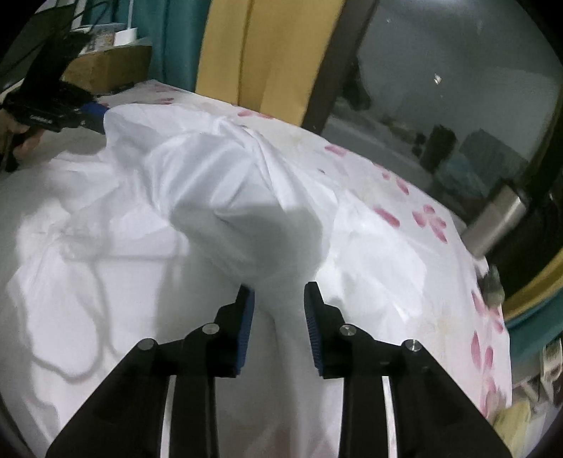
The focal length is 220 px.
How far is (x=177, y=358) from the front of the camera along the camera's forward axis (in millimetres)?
63

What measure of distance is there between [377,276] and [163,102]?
1.616 ft

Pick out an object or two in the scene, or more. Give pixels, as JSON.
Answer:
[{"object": "cardboard box", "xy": [107, 66]}]

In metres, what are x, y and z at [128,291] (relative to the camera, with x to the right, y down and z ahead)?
(-0.099, 0.039, 0.111)

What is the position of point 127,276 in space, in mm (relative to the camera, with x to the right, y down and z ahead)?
(-103, 31, 117)

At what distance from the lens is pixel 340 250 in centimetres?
16.9

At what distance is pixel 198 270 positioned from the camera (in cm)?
13.9

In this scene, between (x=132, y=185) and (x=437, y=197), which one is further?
(x=437, y=197)

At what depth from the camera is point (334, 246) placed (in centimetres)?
17.0

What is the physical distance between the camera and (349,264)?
16.4 centimetres

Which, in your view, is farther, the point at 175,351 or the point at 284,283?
the point at 284,283

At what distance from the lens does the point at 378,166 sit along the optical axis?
404 millimetres

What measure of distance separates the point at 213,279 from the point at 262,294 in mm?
34

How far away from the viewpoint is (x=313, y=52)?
291 mm

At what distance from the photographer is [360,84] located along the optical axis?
18.92 inches

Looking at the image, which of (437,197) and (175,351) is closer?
(175,351)

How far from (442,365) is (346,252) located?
0.146m

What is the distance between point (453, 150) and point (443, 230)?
43.0 cm
